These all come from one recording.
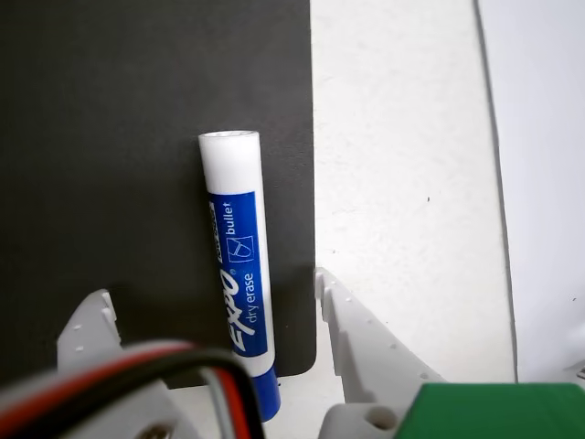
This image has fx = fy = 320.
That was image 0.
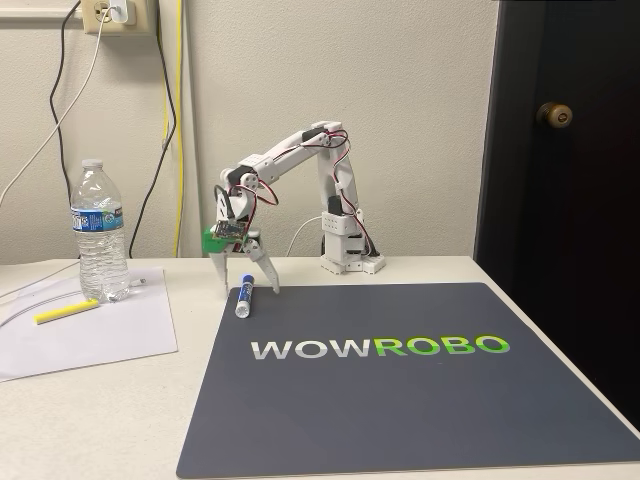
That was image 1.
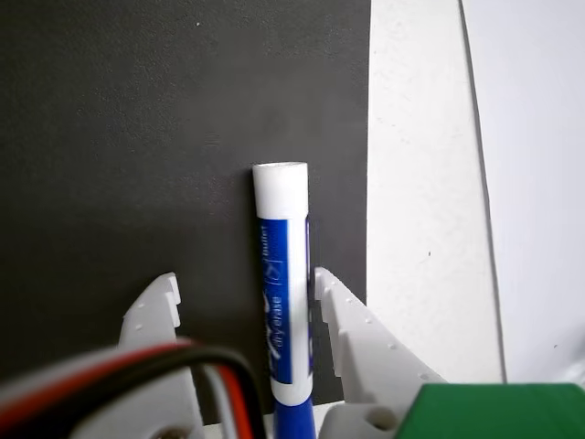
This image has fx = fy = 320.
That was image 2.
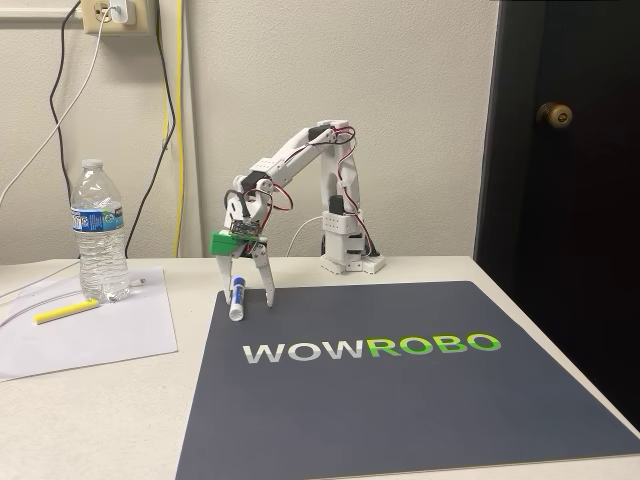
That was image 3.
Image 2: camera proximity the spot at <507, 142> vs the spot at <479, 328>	spot at <507, 142>
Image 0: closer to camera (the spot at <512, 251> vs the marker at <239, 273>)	marker at <239, 273>
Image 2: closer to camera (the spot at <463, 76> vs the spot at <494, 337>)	spot at <463, 76>
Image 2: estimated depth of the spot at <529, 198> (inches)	6.0
